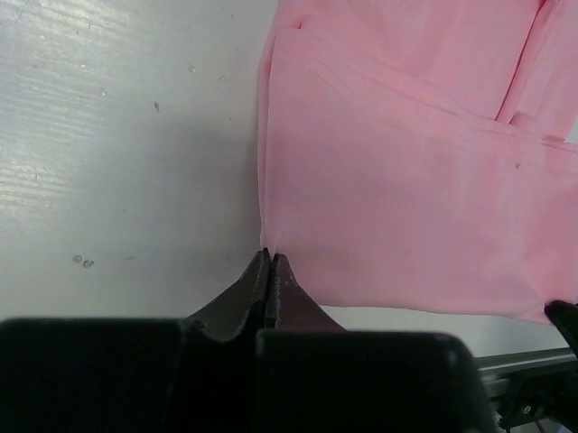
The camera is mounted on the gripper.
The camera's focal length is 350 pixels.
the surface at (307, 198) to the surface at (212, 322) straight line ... 13 cm.
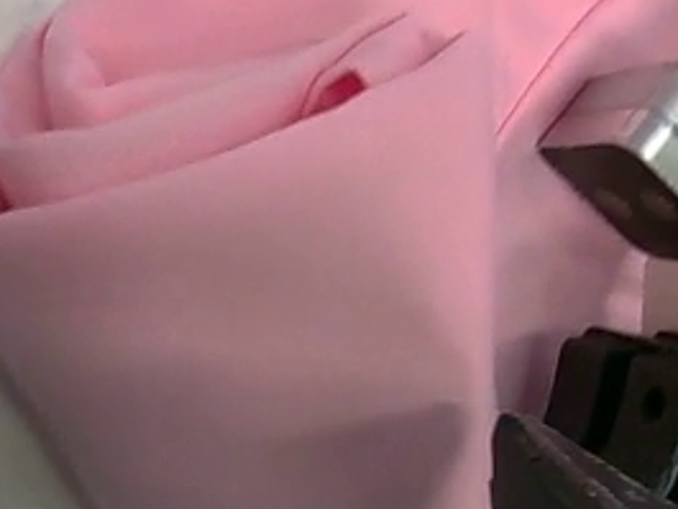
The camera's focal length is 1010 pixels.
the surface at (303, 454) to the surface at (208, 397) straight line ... 2 cm.
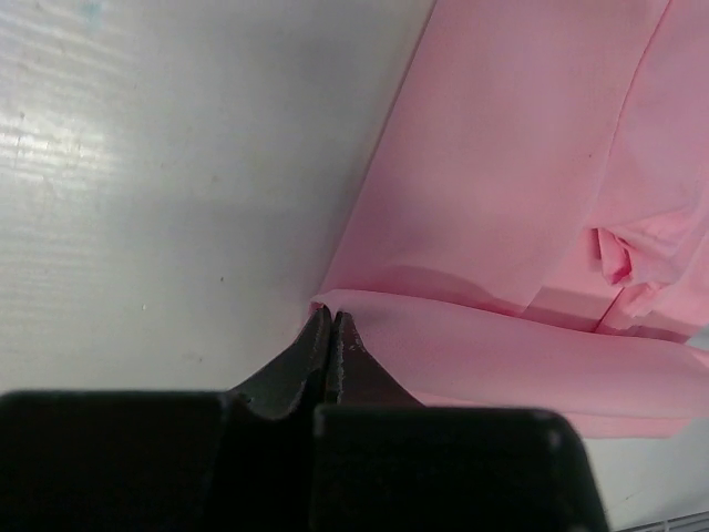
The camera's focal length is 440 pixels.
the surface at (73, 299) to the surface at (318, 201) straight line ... 9 cm.
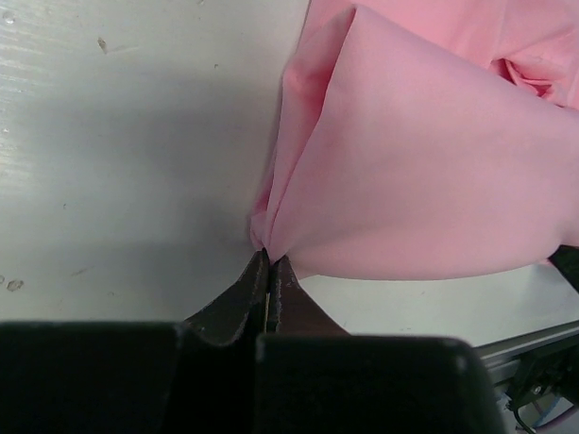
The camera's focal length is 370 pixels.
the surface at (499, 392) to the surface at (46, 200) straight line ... 42 cm.
